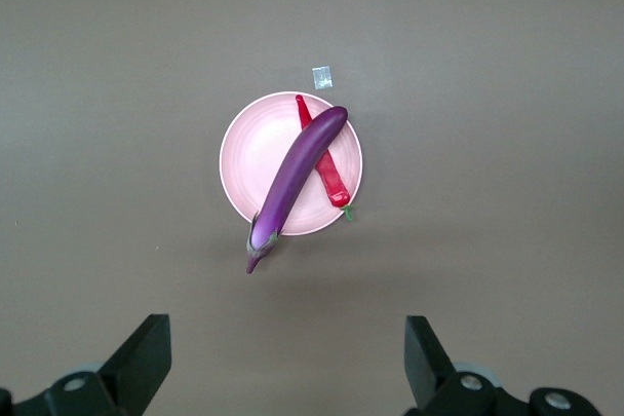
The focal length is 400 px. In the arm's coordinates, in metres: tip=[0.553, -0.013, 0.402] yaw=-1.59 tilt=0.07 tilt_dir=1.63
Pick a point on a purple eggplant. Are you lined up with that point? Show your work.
Purple eggplant: at (314, 139)
Where the gripper would land: (326, 194)
Gap right in the image ≈ -0.013 m
Gap up in the image ≈ 0.074 m
Image right, in the arm's axes = (cos(yaw), sin(yaw)) = (cos(-1.59), sin(-1.59)) = (-0.019, -1.000)
Image up, in the arm's axes = (-sin(yaw), cos(yaw)) = (1.000, -0.019)
Move = gap right × image right + gap up × image up = -0.013 × (-0.019, -1.000) + 0.074 × (1.000, -0.019) = (0.074, 0.012) m
Goal = tip + move = (0.553, -0.013) + (0.074, 0.012) = (0.627, -0.001) m
Length of the move = √(0.074² + 0.012²) = 0.075 m
Lined up (within 0.02 m)? 0.075 ≥ 0.02, so no
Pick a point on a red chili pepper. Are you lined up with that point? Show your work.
Red chili pepper: at (335, 187)
Where the gripper would land: (326, 194)
Gap right in the image ≈ 0.012 m
Gap up in the image ≈ 0.009 m
Image right, in the arm's axes = (cos(yaw), sin(yaw)) = (cos(-1.59), sin(-1.59)) = (-0.019, -1.000)
Image up, in the arm's axes = (-sin(yaw), cos(yaw)) = (1.000, -0.019)
Move = gap right × image right + gap up × image up = 0.012 × (-0.019, -1.000) + 0.009 × (1.000, -0.019) = (0.009, -0.012) m
Goal = tip + move = (0.553, -0.013) + (0.009, -0.012) = (0.562, -0.025) m
Length of the move = √(0.009² + (-0.012)²) = 0.015 m
Lined up (within 0.02 m)? 0.015 < 0.02, so yes
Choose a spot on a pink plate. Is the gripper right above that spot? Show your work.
Pink plate: at (260, 136)
Where the gripper would land: (326, 194)
Gap right in the image ≈ -0.094 m
Gap up in the image ≈ 0.080 m
Image right, in the arm's axes = (cos(yaw), sin(yaw)) = (cos(-1.59), sin(-1.59)) = (-0.019, -1.000)
Image up, in the arm's axes = (-sin(yaw), cos(yaw)) = (1.000, -0.019)
Move = gap right × image right + gap up × image up = -0.094 × (-0.019, -1.000) + 0.080 × (1.000, -0.019) = (0.082, 0.092) m
Goal = tip + move = (0.553, -0.013) + (0.082, 0.092) = (0.635, 0.079) m
Length of the move = √(0.082² + 0.092²) = 0.123 m
Lined up (within 0.02 m)? 0.123 ≥ 0.02, so no
